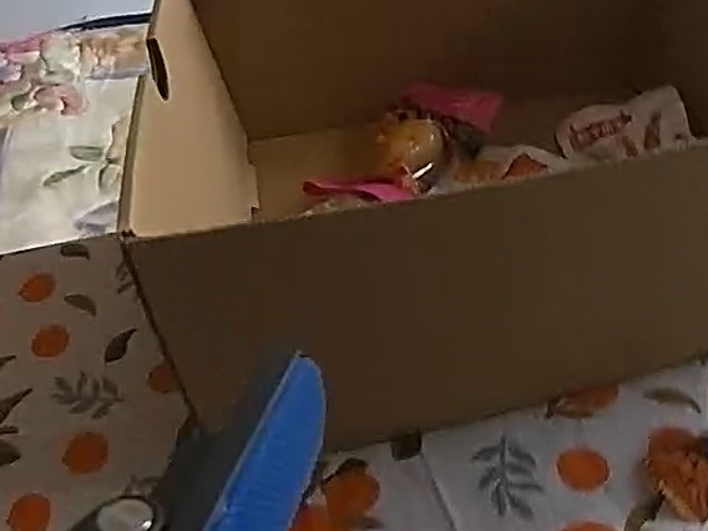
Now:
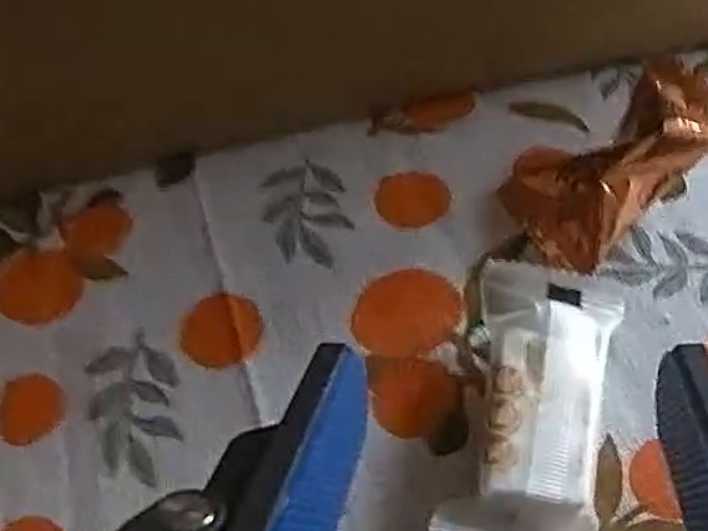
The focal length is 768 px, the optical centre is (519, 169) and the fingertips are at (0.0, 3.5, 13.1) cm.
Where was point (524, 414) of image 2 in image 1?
out of view
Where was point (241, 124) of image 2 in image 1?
[451, 414]
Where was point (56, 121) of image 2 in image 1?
[324, 419]
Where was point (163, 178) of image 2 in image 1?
[398, 452]
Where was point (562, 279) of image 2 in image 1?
[690, 529]
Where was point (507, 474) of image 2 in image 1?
out of view
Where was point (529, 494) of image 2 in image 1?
out of view
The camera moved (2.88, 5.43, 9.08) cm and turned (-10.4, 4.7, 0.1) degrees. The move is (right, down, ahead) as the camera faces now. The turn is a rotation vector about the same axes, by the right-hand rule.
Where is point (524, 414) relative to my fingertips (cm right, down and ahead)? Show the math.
Match in image 1: out of view, so can't triangulate
Depth by eye ≈ 14.4 cm
Right of the camera ≈ 0.1 cm
Down from the camera ≈ 4.8 cm
From the fingertips = (right, down, depth) - fingertips = (0.1, 4.8, 14.4) - (0.0, 3.5, 13.1) = (0.1, 1.3, 1.3) cm
Between the fingers? maybe
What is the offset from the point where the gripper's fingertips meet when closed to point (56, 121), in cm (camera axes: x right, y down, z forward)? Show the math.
Match in image 1: (324, 419)
Lens distortion: too large to triangulate
Depth by eye ≈ 17.2 cm
Right of the camera ≈ -12.0 cm
Down from the camera ≈ -1.2 cm
From the fingertips = (right, down, depth) - fingertips = (-12.0, -1.2, 17.2) - (0.0, 3.5, 13.1) = (-12.0, -4.7, 4.1) cm
Between the fingers? no
